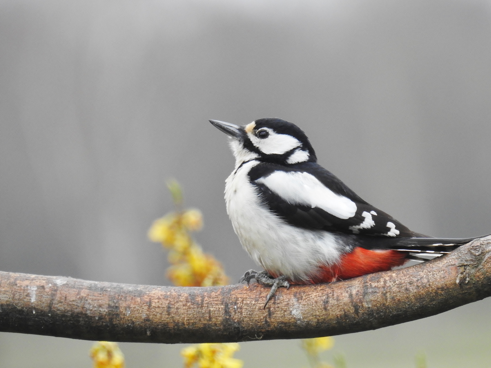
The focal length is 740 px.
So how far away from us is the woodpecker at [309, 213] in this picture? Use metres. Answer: 0.497 m
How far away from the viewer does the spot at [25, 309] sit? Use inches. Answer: 18.6 in
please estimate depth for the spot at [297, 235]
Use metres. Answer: 0.497 m
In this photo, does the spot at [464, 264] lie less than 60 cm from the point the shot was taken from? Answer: yes
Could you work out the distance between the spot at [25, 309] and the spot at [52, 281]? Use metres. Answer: 0.025 m
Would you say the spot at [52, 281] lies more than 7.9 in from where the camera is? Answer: yes
